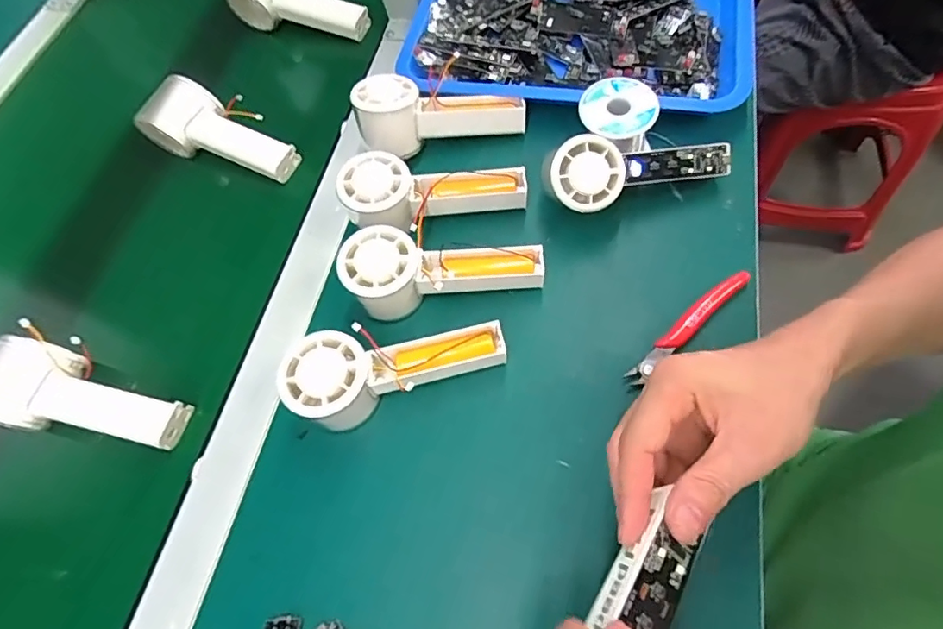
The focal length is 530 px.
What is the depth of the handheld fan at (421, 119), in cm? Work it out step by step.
Opposite edges: (350, 97), (524, 132)
True size ≈ 16.2 cm
Apparent size = √((524 - 350)² + (132 - 97)²) = 177 px
Distance = focal length · true size / apparent size = 530 · 16.2 / 177 = 48.5 cm
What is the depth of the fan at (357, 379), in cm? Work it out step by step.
Opposite edges: (277, 372), (506, 360)
True size ≈ 16.4 cm
Apparent size = √((506 - 277)² + (372 - 360)²) = 229 px
Distance = focal length · true size / apparent size = 530 · 16.4 / 229 = 38.0 cm
